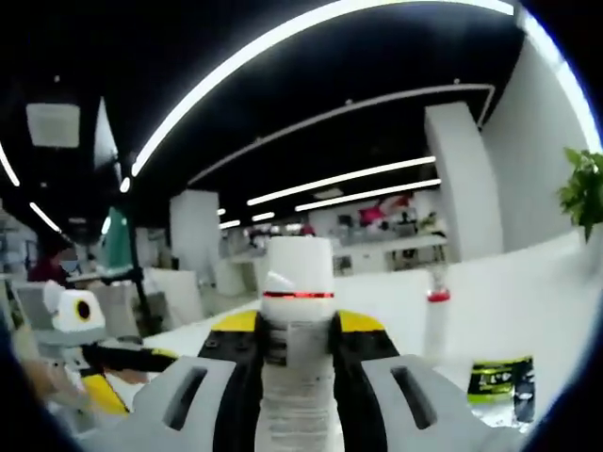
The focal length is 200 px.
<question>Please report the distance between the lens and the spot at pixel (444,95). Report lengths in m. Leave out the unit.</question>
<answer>1.81</answer>
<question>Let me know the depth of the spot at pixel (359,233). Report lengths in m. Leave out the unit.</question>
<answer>4.86</answer>
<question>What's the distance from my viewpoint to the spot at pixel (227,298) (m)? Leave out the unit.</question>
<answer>3.50</answer>
